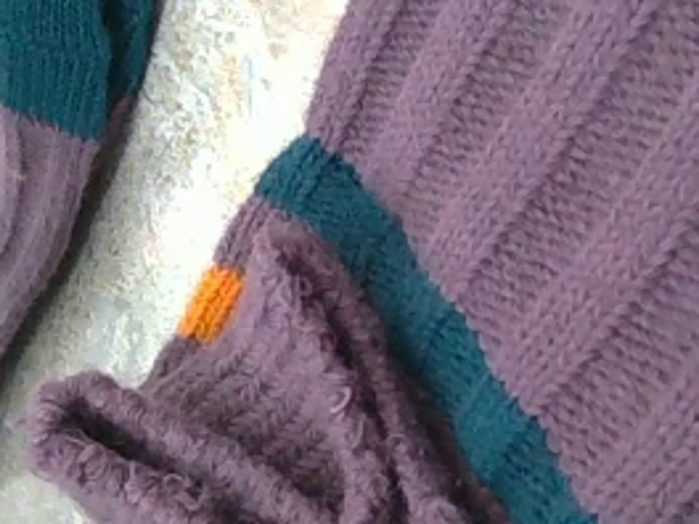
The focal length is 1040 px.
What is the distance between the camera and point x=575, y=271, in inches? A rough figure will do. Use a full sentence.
Looking through the camera, point x=575, y=271 is about 3 in away.
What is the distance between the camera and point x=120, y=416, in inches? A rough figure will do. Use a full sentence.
Looking through the camera, point x=120, y=416 is about 5 in away.
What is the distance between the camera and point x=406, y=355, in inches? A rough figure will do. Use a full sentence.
Looking through the camera, point x=406, y=355 is about 4 in away.
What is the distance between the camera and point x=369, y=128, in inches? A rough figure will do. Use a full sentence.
Looking through the camera, point x=369, y=128 is about 4 in away.
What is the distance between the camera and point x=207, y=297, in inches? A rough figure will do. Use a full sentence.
Looking through the camera, point x=207, y=297 is about 5 in away.
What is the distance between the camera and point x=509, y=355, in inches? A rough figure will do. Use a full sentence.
Looking through the camera, point x=509, y=355 is about 4 in away.
